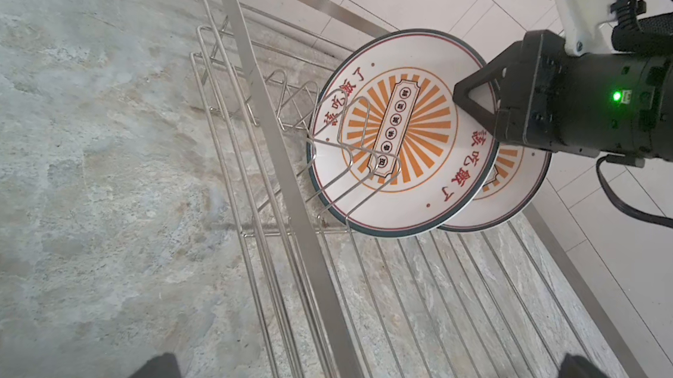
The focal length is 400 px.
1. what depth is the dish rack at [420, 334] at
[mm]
About 361 millimeters from the camera.
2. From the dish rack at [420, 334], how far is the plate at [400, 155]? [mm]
Close to 152 millimeters.
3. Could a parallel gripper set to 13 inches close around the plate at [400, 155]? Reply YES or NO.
YES.
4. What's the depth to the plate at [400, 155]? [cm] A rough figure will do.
Somewhere near 35 centimeters.
